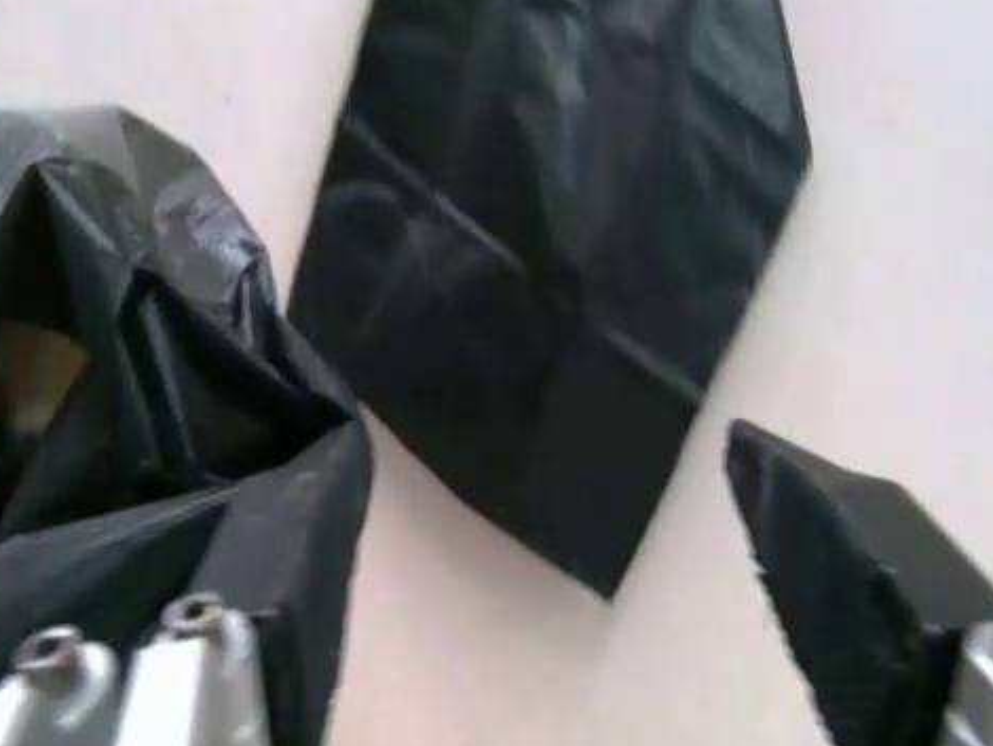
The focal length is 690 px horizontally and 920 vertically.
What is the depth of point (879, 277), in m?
0.40
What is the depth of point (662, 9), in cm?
39.0
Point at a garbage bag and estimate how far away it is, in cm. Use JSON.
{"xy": [571, 151], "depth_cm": 41.6}
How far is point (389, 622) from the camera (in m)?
0.56
